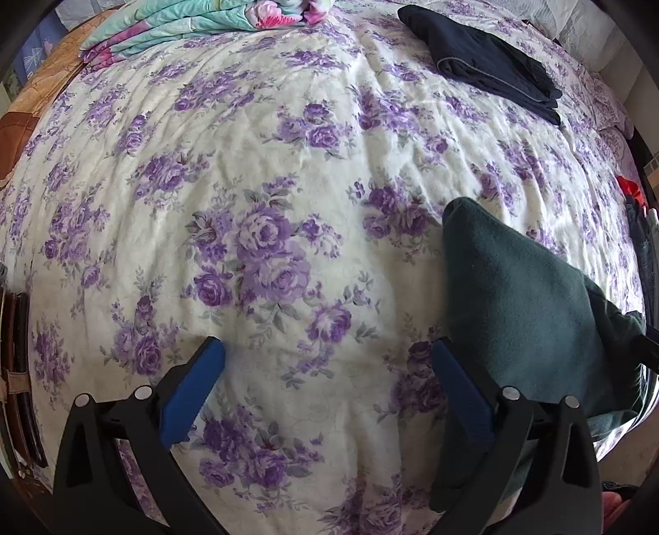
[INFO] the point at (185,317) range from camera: 10.5 centimeters
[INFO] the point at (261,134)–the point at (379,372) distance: 15.1 centimeters
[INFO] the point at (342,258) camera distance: 12.3 centimeters
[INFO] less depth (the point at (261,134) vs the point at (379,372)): the point at (379,372)
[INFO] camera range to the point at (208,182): 12.8 centimeters
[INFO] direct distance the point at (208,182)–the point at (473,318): 15.7 centimeters
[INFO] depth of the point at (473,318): 10.4 centimeters
